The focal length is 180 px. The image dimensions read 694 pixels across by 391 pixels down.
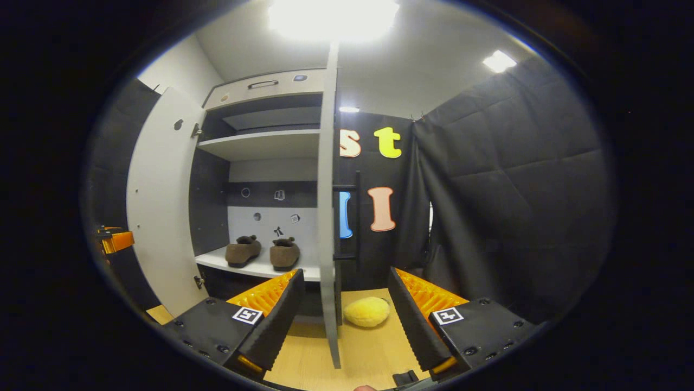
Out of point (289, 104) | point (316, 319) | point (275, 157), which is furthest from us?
point (275, 157)

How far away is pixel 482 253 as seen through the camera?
59.8 cm

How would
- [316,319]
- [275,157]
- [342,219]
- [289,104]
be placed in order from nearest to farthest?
[316,319] < [289,104] < [275,157] < [342,219]

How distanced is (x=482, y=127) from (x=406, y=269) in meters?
1.069

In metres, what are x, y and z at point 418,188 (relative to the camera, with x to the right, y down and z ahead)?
(0.474, -0.085, 1.099)

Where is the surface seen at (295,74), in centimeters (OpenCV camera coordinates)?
(-19.6, -52.7, 46.5)

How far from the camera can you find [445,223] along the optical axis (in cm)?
86.8

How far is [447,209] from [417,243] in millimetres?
333

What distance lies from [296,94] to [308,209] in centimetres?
50.9

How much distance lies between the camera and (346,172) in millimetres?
1056

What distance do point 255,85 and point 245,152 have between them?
313 millimetres

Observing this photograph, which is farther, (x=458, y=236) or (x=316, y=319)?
(x=458, y=236)

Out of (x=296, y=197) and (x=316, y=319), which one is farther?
(x=296, y=197)

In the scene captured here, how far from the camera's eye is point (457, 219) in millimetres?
791

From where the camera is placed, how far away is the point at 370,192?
106.6 centimetres

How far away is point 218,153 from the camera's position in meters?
0.540

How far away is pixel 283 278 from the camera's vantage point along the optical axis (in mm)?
121

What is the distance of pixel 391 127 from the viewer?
115.8cm

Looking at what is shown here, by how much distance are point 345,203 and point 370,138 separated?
53.1 centimetres

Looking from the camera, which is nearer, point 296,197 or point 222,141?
point 222,141

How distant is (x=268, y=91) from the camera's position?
17.35 inches

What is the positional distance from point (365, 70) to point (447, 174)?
49.29 inches

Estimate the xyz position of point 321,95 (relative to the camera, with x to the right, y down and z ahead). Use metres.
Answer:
(-0.085, -0.385, 0.472)
